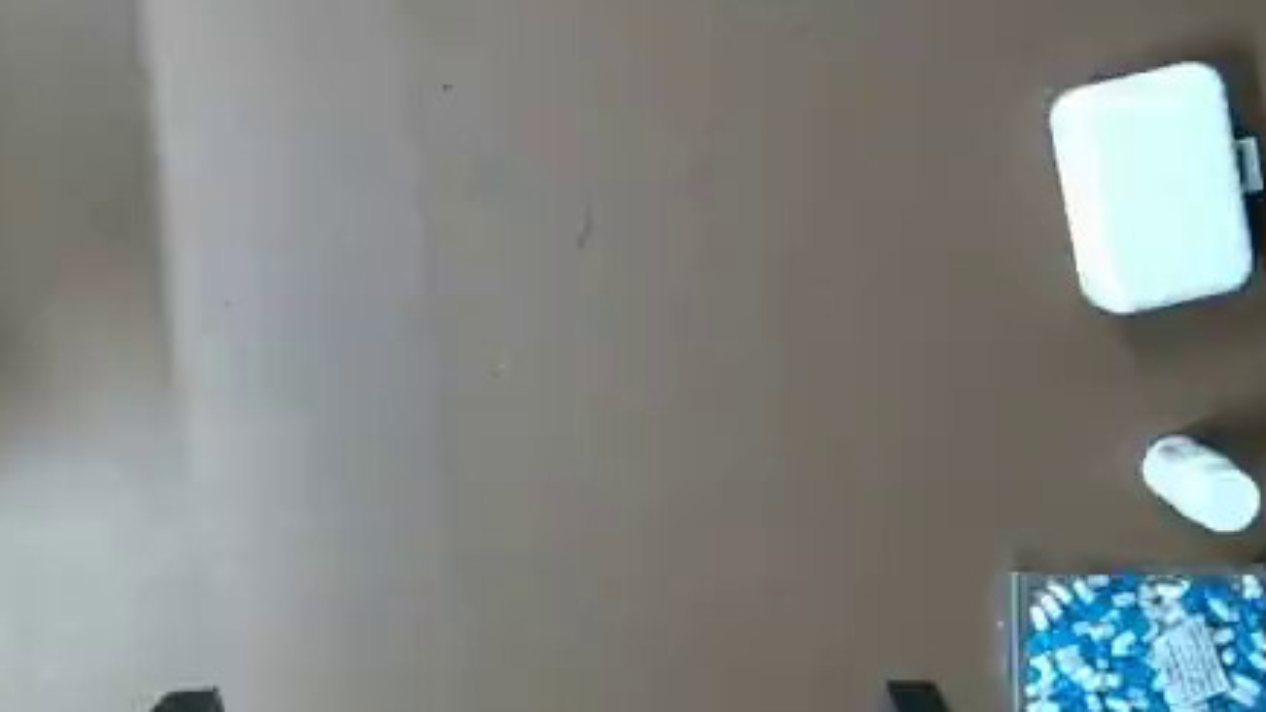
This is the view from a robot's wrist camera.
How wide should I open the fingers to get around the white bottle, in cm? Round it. About 3 centimeters across.
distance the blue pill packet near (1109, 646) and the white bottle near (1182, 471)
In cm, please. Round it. roughly 10 centimeters
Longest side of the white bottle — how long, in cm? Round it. About 6 centimeters, I think.
